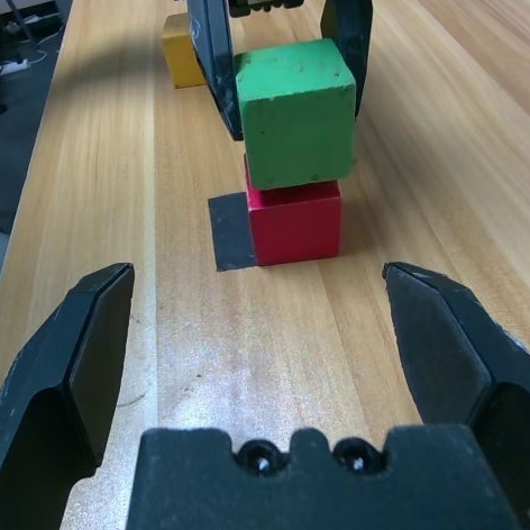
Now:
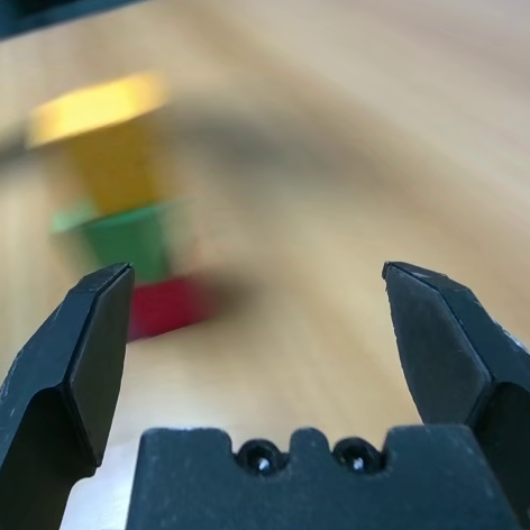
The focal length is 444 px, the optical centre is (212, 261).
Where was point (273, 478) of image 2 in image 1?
on the gripper
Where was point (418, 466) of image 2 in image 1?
on the gripper
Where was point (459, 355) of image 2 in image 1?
on the gripper
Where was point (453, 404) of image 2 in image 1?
on the gripper
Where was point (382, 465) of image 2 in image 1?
on the gripper
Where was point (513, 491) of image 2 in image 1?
on the gripper
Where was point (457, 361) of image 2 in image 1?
on the gripper
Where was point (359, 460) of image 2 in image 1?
on the gripper
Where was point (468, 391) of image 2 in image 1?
on the gripper
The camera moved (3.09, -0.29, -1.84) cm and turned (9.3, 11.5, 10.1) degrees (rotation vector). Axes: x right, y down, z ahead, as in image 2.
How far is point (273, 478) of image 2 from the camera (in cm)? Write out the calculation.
In image 1: it moves with the camera, so can't triangulate
Estimated depth ≈ 5.7 cm
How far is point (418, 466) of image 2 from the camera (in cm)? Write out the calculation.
In image 1: it moves with the camera, so can't triangulate
Estimated depth ≈ 5.7 cm
